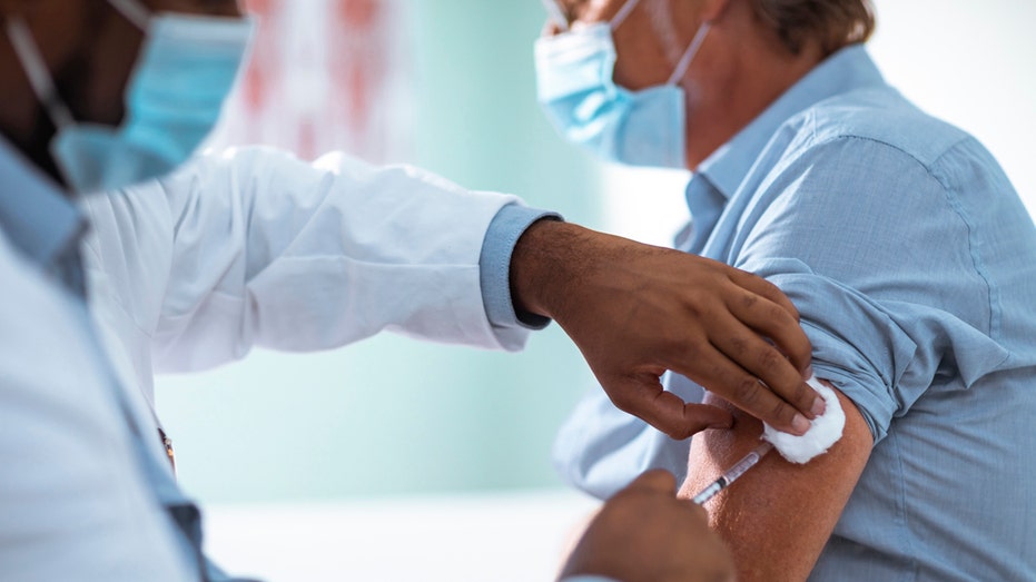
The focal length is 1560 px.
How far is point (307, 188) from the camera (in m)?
1.10
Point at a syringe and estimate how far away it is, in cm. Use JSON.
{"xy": [733, 473], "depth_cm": 90.4}
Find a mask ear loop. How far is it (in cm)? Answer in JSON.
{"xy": [689, 53], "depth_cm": 125.5}
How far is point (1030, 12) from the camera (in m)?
1.38
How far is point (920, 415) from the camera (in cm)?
94.6
